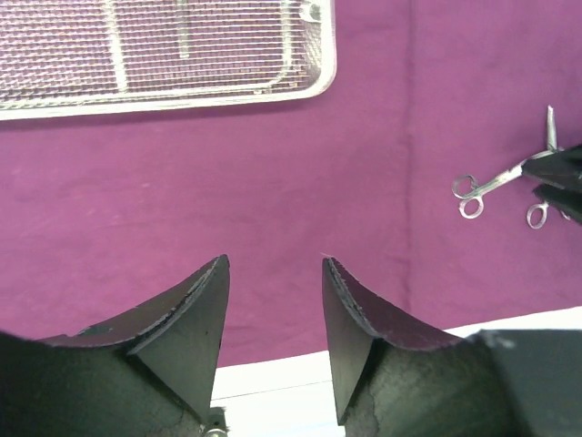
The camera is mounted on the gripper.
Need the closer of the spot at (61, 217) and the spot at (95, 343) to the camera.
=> The spot at (95, 343)
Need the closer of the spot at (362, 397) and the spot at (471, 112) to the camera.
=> The spot at (362, 397)
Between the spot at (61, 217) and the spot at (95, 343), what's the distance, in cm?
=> Approximately 33.8 cm
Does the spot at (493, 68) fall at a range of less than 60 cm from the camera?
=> Yes
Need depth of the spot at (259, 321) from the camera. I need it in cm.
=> Approximately 40.2 cm
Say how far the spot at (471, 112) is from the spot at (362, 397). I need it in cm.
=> Approximately 39.6 cm
